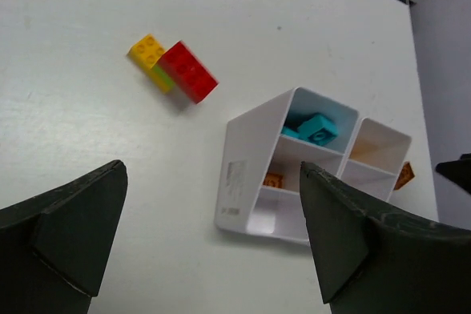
Would the yellow brick at pixel (146, 52) be cut away before the middle if you cropped the photo bit by bit from its left side? -> Yes
In the camera view, which side of the red lego at pixel (179, 64), right or left, faces toward the gripper? -> Right
